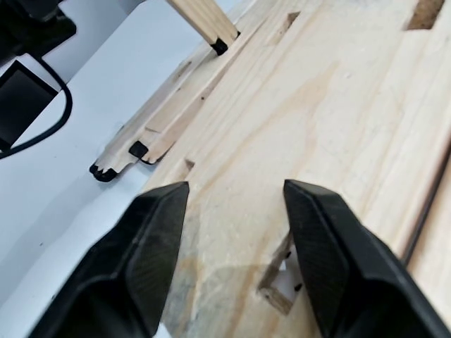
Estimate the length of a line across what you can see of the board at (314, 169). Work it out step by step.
Actual size ≈ 14.4 cm
Opposite edges: (156, 169), (437, 169)
Size in pixels = 437 − 156 = 281 px
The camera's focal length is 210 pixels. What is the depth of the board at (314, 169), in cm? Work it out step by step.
Depth = focal length × actual size / size in pixels = 210 × 14.4 / 281 = 10.8 cm
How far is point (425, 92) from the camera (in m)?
0.086
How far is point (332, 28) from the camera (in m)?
0.131
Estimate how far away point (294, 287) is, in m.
0.079
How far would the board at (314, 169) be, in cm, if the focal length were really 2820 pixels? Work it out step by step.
Depth = focal length × actual size / size in pixels = 2820 × 14.4 / 281 = 144.5 cm
